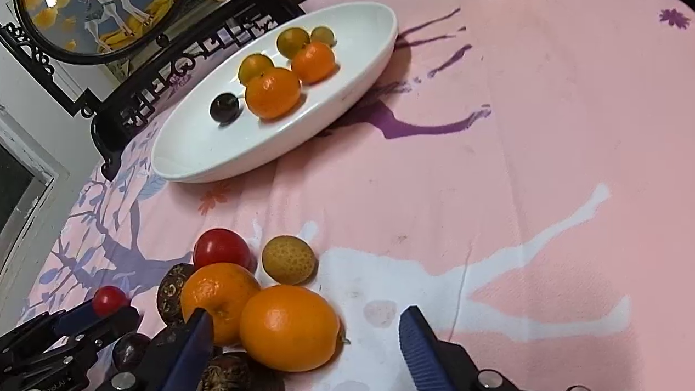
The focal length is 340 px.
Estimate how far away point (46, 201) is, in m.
1.04
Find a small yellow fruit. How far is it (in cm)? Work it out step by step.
Pixel: (289, 260)
Edge pixels: (262, 257), (318, 263)
Apparent size = sqrt((318 - 262)^2 + (263 - 257)^2) = 56 px
Physical size ≈ 2.7 cm
Depth = focal length * physical size / apparent size = 340 * 2.7 / 56 = 16.4 cm
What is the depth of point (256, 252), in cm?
19.4
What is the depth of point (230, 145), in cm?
27.9
